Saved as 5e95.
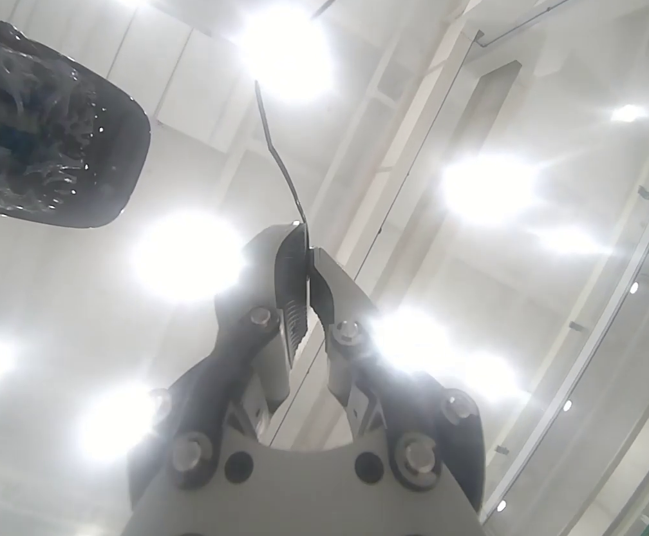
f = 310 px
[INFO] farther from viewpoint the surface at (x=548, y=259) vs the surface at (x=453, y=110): the surface at (x=453, y=110)
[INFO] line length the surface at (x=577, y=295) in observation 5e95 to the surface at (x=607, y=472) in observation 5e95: 7 ft
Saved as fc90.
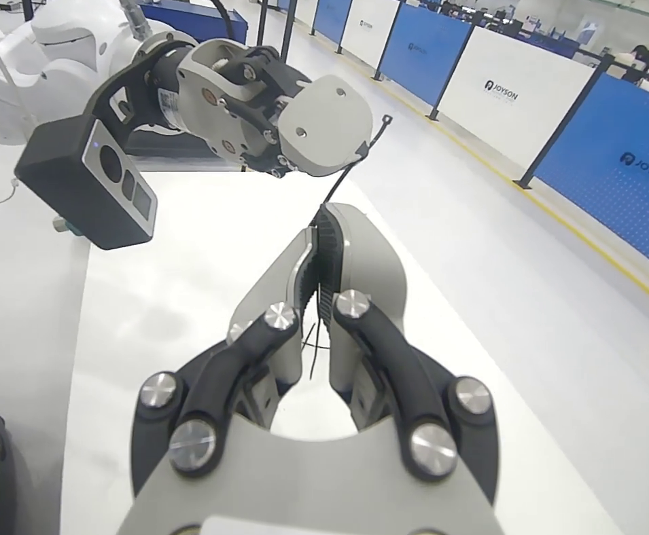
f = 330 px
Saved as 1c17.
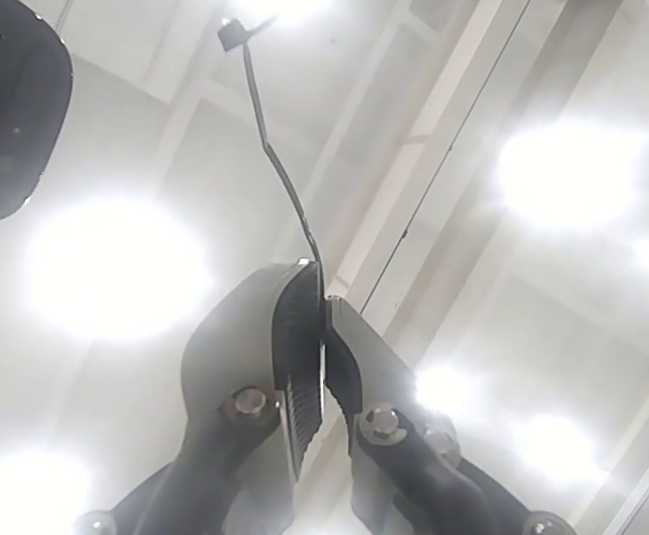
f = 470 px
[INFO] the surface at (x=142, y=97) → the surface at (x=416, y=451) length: 14 ft
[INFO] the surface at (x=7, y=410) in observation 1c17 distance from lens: 12 ft
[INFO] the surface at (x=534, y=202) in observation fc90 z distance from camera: 9 ft
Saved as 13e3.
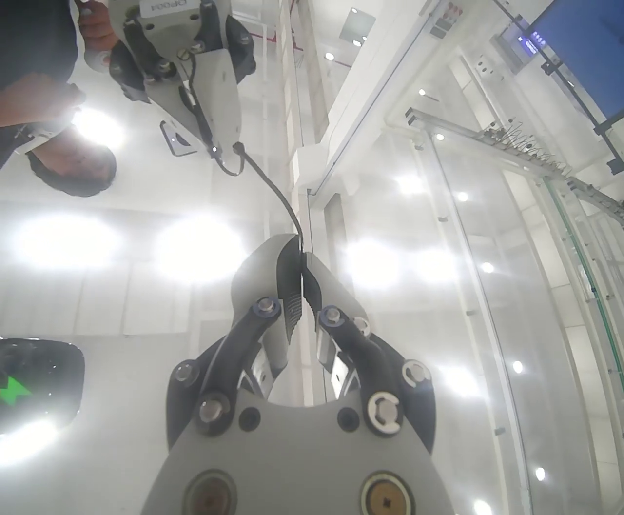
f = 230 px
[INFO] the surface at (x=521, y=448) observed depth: 9 ft
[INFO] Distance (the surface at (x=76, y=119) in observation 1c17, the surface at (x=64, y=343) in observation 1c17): 6 ft
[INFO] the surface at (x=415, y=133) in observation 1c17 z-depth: 16 ft
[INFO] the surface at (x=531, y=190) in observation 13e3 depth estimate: 15 ft
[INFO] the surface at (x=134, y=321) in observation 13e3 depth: 12 ft
